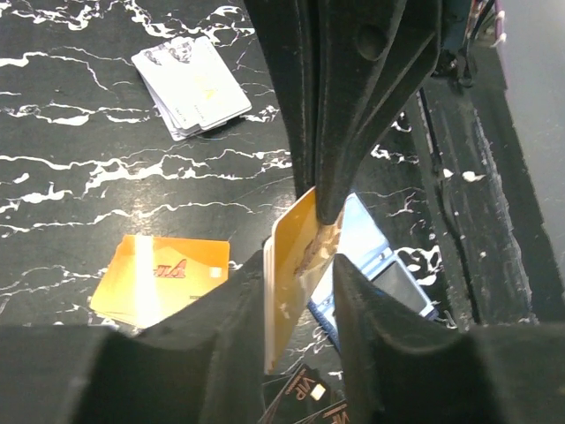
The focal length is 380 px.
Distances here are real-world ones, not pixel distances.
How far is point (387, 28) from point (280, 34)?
3.1 cm

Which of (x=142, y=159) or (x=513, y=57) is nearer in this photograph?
(x=142, y=159)

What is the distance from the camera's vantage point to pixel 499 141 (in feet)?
1.47

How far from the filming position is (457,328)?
1.224 feet

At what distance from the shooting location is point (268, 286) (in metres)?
0.12

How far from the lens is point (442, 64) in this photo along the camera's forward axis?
0.45 m

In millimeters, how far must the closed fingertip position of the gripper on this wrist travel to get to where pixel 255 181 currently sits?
226

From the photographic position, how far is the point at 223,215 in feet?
1.16

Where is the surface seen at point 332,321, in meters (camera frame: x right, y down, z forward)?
(0.045, 0.097, 0.337)

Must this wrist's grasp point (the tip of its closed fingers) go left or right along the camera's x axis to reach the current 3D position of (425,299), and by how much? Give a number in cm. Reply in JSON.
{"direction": "right", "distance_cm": 13.2}

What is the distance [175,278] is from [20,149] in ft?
0.56

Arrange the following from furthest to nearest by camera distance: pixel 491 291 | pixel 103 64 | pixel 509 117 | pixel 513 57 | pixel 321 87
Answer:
pixel 513 57, pixel 509 117, pixel 491 291, pixel 103 64, pixel 321 87

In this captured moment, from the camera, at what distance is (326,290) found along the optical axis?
0.34 m

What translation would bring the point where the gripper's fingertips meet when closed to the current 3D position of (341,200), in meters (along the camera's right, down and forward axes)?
(0.016, -0.024, 0.002)

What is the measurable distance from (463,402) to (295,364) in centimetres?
32.0

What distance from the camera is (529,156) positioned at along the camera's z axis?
453 millimetres

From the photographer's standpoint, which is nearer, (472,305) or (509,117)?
(472,305)

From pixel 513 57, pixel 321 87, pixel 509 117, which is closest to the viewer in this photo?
pixel 321 87

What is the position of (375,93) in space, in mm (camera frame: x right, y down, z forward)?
(32, -40, 127)

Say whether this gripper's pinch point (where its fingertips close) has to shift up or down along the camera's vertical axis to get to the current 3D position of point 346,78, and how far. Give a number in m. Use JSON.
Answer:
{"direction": "up", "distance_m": 0.057}

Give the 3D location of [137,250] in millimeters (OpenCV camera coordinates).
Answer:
(-117, 31, 315)

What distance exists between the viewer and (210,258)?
1.070ft

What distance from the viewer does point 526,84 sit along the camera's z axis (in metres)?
0.49

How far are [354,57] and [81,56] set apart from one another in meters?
0.35

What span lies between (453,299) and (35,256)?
0.38 metres

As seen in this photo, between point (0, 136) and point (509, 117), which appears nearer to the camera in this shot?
point (0, 136)

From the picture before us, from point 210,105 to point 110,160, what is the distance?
3.97 inches
